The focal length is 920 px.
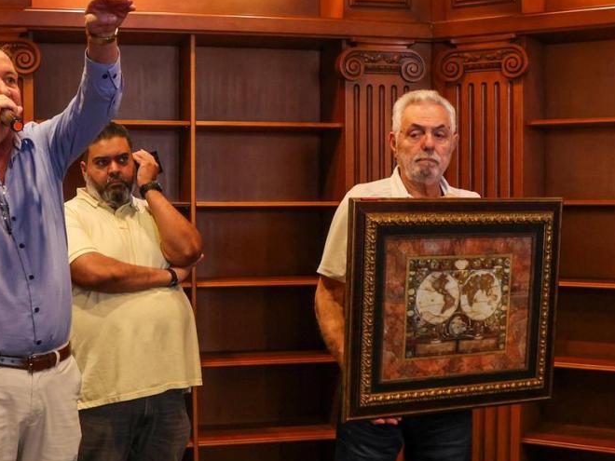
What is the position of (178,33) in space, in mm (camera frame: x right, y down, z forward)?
(-536, -817, 3829)

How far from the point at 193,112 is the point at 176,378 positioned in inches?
51.5

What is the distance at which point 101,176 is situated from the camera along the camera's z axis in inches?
120

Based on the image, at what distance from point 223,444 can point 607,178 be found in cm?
201

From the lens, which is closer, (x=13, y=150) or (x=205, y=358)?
(x=13, y=150)

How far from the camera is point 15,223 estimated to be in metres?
2.00

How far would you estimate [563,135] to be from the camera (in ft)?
13.5

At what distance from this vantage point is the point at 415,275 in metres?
2.29

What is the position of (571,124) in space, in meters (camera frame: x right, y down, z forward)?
(1.12, -0.45, 3.96)

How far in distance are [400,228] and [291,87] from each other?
2095 mm

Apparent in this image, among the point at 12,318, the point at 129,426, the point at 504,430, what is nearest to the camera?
the point at 12,318

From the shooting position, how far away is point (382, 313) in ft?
7.38

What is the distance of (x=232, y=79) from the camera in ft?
13.6

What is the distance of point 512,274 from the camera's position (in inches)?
95.5

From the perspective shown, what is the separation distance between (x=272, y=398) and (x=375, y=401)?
2.02 meters

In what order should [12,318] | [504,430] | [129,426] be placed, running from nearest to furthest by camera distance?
[12,318] < [129,426] < [504,430]

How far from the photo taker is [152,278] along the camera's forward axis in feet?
9.82

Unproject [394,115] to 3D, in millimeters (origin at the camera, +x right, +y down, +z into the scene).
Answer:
(246, -326, 2614)

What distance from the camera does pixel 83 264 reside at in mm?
2869

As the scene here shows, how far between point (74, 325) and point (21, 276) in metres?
0.96

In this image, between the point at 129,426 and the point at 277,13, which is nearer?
the point at 129,426

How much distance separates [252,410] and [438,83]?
1681 mm

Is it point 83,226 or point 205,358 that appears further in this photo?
point 205,358
